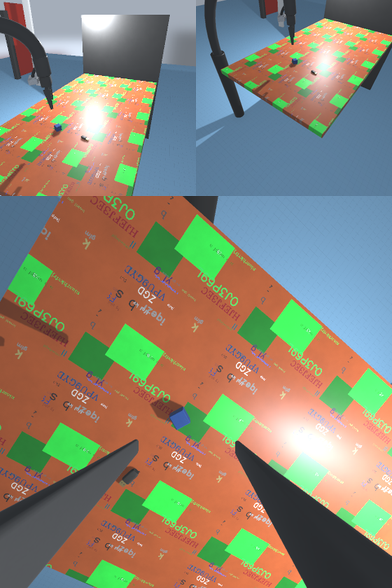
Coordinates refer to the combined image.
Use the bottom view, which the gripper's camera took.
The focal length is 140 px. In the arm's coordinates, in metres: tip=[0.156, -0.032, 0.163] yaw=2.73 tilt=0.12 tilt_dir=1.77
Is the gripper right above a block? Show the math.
Block: at (179, 418)
Where the gripper would land: (186, 408)
Gap right in the picture ≈ -0.012 m
Gap up in the picture ≈ -0.011 m
Picture right, in the arm's axes = (cos(yaw), sin(yaw)) = (cos(2.73), sin(2.73)) = (-0.916, 0.400)
Picture up, in the arm's axes = (-sin(yaw), cos(yaw)) = (-0.400, -0.916)
Move = gap right × picture right + gap up × picture up = -0.012 × (-0.916, 0.400) + (-0.011) × (-0.400, -0.916) = (0.015, 0.005) m
New position = tip + move = (0.156, -0.032) + (0.015, 0.005) = (0.171, -0.027) m
Length of the move = √(0.015² + 0.005²) = 0.016 m
Lined up (within 0.02 m)? 0.016 < 0.02, so yes
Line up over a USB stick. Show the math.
USB stick: at (128, 477)
Where the gripper would land: (186, 408)
Gap right in the picture ≈ -0.110 m
Gap up in the picture ≈ -0.131 m
Picture right, in the arm's axes = (cos(yaw), sin(yaw)) = (cos(2.73), sin(2.73)) = (-0.916, 0.400)
Picture up, in the arm's axes = (-sin(yaw), cos(yaw)) = (-0.400, -0.916)
Move = gap right × picture right + gap up × picture up = -0.110 × (-0.916, 0.400) + (-0.131) × (-0.400, -0.916) = (0.153, 0.076) m
New position = tip + move = (0.156, -0.032) + (0.153, 0.076) = (0.309, 0.044) m
Length of the move = √(0.153² + 0.076²) = 0.171 m
Lined up before moving (within 0.02 m)? 0.171 ≥ 0.02, so no
